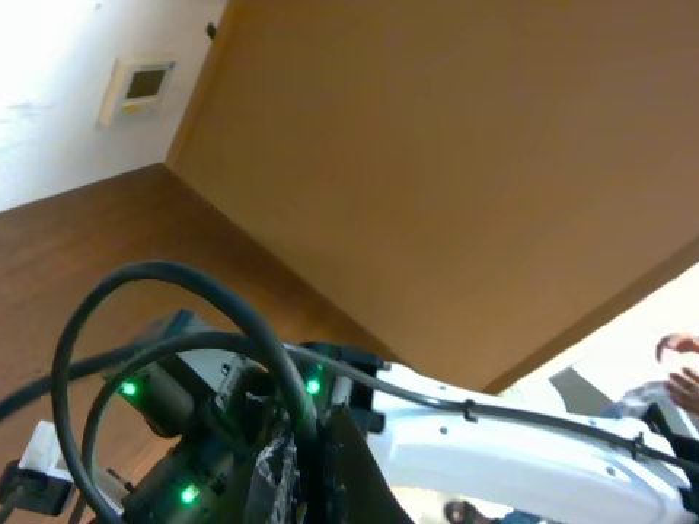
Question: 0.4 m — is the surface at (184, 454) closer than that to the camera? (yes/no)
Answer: Yes.

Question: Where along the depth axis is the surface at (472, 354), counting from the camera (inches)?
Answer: 37.1 in.

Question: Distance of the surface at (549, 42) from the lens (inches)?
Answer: 27.4 in.

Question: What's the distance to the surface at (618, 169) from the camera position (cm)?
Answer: 72.5 cm.

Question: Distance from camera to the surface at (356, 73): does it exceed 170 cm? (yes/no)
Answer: No.

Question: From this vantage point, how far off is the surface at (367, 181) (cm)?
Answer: 87.8 cm.

